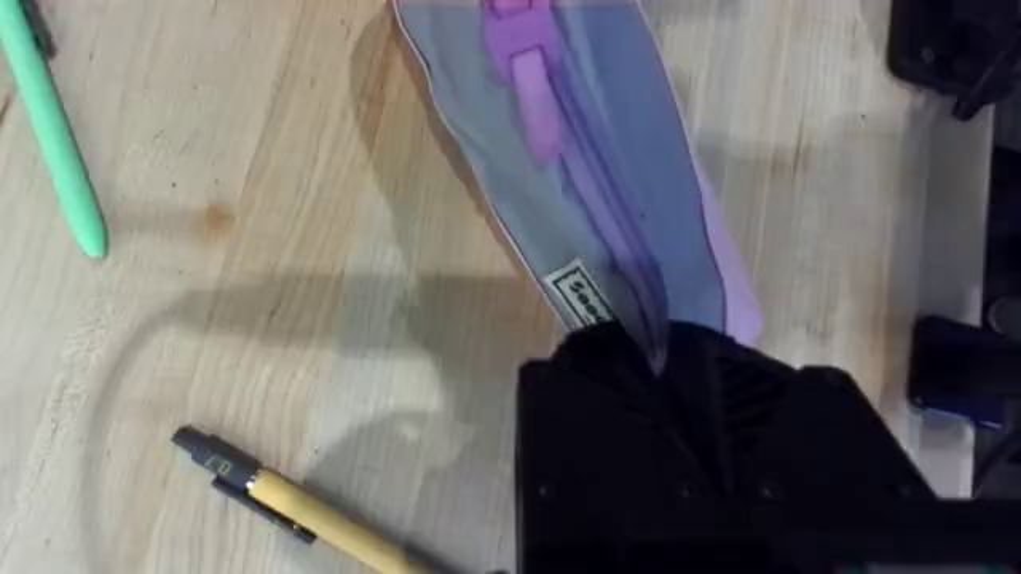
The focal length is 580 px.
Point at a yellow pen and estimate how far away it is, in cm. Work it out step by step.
Pixel: (303, 511)
Endpoints: (284, 527), (305, 492)
Span in pixels = √((305 - 284)² + (527 - 492)²) = 41 px
Physical span ≈ 1.4 cm
Distance from the camera = focal length × physical span / span in pixels = 580 × 1.4 / 41 = 19.8 cm
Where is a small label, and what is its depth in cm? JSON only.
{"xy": [583, 298], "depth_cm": 18.1}
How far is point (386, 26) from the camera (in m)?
0.255
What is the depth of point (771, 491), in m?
0.121
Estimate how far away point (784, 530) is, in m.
0.104
